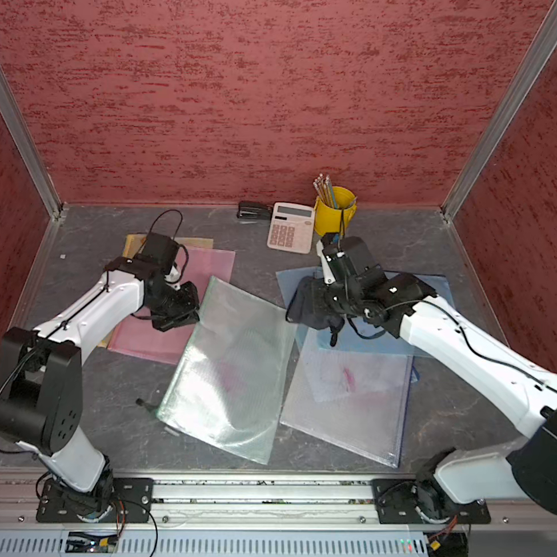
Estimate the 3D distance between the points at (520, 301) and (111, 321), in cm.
93.3
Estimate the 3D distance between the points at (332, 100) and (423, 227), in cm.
47.0
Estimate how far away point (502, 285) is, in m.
1.040
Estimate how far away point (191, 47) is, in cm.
88.9
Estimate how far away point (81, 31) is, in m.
0.870
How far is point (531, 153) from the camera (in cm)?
95.0
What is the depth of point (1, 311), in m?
1.001
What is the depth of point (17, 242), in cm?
107.6
